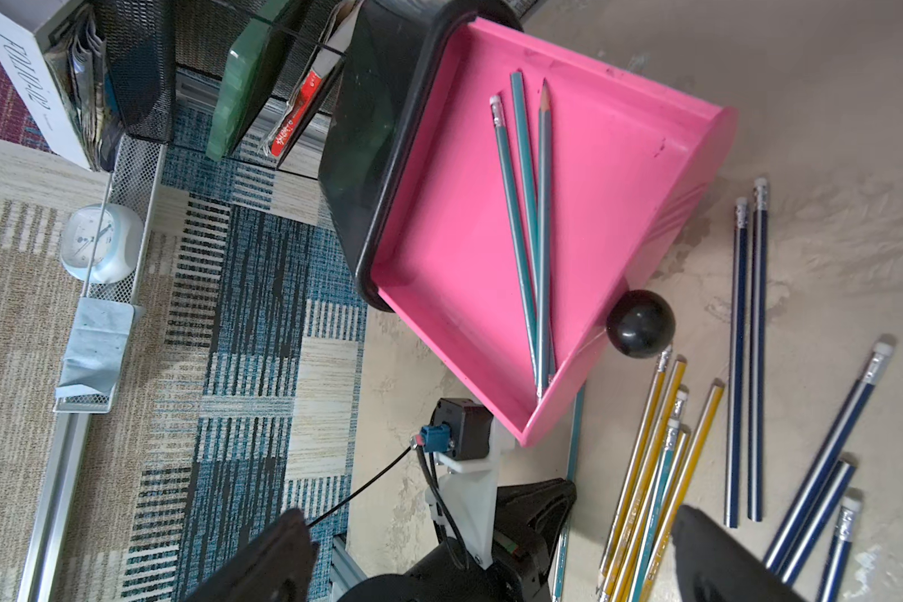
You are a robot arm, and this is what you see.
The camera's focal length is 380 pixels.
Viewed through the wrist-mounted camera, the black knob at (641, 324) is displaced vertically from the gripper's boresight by 0.7cm up.
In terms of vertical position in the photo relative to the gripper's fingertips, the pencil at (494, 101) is further up.
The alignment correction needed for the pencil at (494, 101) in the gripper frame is 0.0cm to the right and 9.5cm up.
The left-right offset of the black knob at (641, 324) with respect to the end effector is 6.8cm to the right.
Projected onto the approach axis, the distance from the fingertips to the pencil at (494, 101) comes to 21.1cm.
